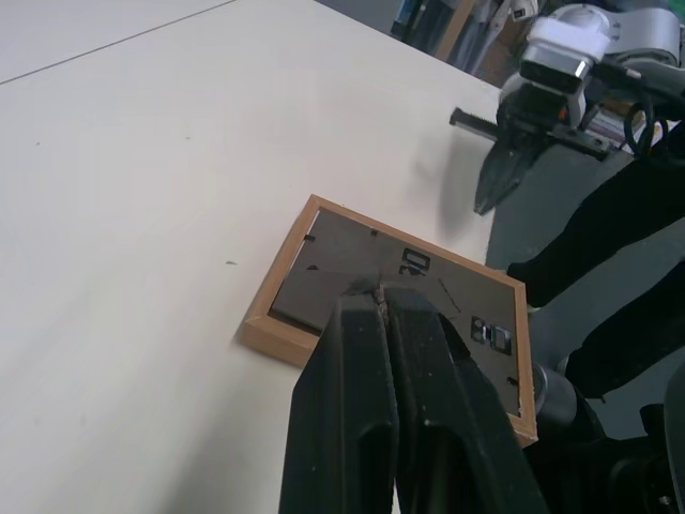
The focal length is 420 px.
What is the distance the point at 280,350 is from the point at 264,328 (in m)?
0.015

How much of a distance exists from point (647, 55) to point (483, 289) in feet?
0.750

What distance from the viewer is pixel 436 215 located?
0.346m

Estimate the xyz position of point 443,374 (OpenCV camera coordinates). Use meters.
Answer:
(0.015, 0.018, 0.064)

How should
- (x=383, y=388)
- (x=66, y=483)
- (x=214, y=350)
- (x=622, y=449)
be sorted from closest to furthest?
(x=383, y=388) < (x=66, y=483) < (x=214, y=350) < (x=622, y=449)

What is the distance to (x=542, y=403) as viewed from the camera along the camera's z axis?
40.1 cm

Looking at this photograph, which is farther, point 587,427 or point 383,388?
point 587,427

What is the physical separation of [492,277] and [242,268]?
0.504ft

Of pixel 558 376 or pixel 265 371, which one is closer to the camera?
pixel 265 371

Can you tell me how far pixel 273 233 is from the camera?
0.902 ft

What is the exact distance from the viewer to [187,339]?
208mm

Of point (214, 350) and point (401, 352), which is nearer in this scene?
point (401, 352)

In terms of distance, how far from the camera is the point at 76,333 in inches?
7.57

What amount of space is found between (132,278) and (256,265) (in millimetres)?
68

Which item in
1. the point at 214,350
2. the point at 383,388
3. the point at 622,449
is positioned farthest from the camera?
the point at 622,449

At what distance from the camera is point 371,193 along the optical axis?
339mm

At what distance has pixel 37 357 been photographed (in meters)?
0.181

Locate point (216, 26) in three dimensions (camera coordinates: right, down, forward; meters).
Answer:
(-0.136, -0.248, 0.449)

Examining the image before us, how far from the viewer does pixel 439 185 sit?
0.376m

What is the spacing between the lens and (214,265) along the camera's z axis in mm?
243

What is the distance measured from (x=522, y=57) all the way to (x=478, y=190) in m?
0.104

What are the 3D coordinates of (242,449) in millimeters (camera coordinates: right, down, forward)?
(-44, 84, 184)

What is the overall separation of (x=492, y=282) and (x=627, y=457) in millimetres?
177
